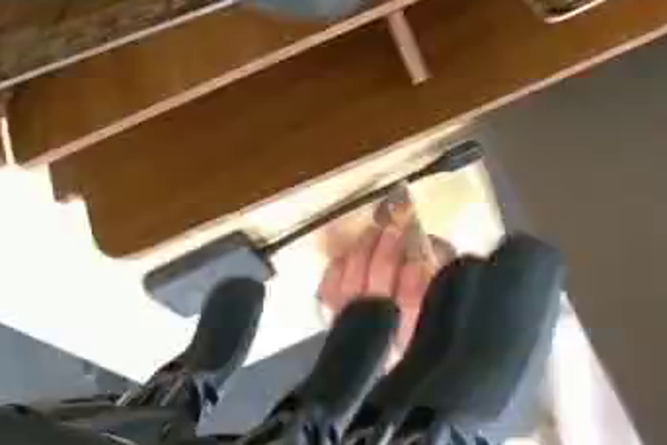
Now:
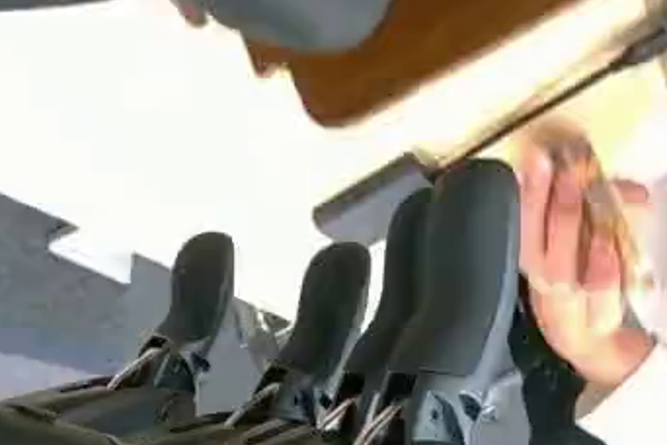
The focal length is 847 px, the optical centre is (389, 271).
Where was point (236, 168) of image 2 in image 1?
[67, 237]
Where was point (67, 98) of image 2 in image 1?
out of view
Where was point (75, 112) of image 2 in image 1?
out of view
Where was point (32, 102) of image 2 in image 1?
out of view
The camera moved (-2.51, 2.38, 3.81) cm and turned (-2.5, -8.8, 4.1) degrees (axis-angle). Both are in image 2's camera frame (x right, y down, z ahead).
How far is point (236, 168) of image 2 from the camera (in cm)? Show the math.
Match in image 1: (67, 237)
Lens distortion: small
Corrected for the turn = (67, 237) rotated by (2.5, 8.8, -4.1) degrees = (205, 220)
Disparity in y = 220 − 168 = 52 px
Pixels from centre = 220 − 271 = -51 px
Depth = (focal length × move down − pixels from centre × move ahead) / disparity = (847 × 2.38 − (-51) × 3.81) / 52 = (2015.86 − (-194.31)) / 52 = 2210.17 / 52 = 42.5 cm
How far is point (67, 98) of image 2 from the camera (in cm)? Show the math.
Match in image 1: out of view, so can't triangulate
Estimated depth ≈ 34.2 cm
